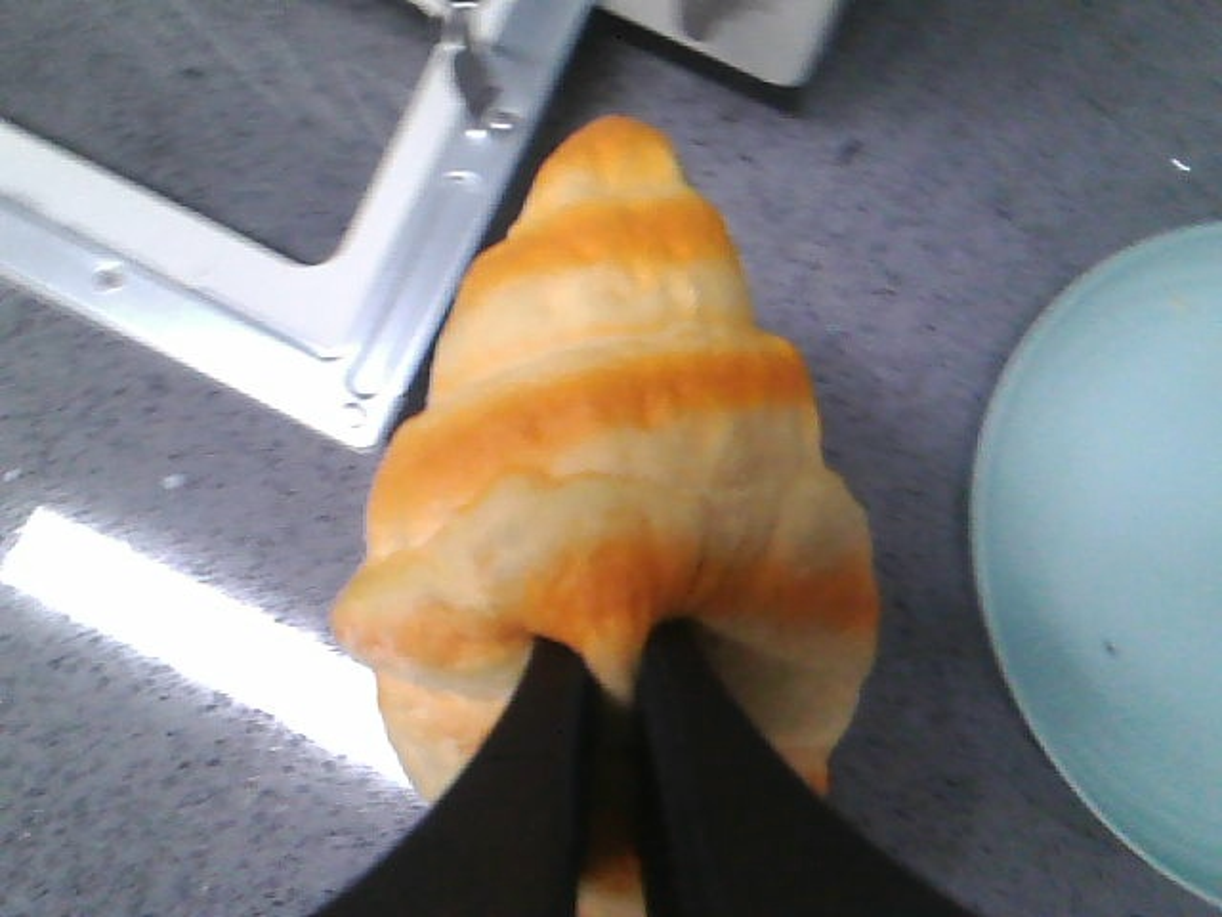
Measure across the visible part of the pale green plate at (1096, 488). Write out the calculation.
Real size ≈ 16.3 cm
Edges: (1096, 268), (1096, 812)
Apparent size = 812 - 268 = 544 px
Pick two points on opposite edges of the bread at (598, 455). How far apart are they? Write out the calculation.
Real size ≈ 5.9 cm
Edges: (384, 458), (819, 452)
Apparent size = sqrt((819 - 384)^2 + (458 - 452)^2) = 435 px
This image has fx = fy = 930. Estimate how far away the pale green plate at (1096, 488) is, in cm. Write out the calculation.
Distance from the camera = focal length * real size / apparent size = 930 * 16.3 / 544 = 27.9 cm
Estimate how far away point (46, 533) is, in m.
0.28
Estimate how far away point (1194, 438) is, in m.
0.31
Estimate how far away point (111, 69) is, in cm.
31.0
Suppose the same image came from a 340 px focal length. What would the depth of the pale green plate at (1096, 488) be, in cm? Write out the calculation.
Distance from the camera = focal length * real size / apparent size = 340 * 16.3 / 544 = 10.2 cm
